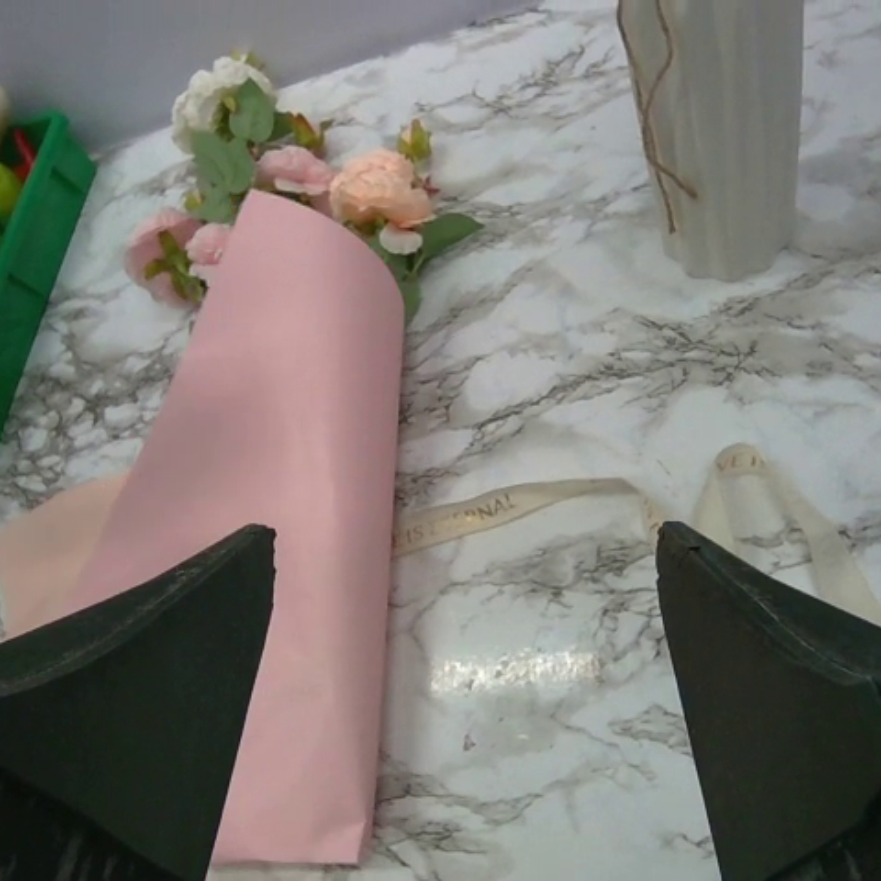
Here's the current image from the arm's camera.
- To reach the vase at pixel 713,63, which way would the pink paper at pixel 276,423 need to slide across the image, right or left?
- Right
- Does forward motion of 30 cm put the gripper's fingertips on the near side of the point level with the pink paper at pixel 276,423?
- No
